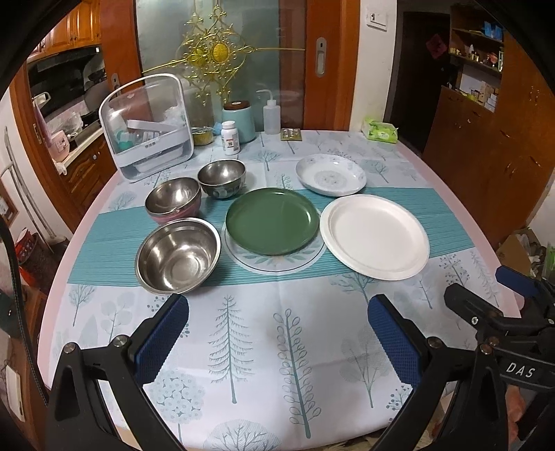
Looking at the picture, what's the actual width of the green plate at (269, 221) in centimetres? 17.5 centimeters.
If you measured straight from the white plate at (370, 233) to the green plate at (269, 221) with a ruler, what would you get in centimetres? 20.3 centimeters.
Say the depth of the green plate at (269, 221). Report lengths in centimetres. 41.2 centimeters.
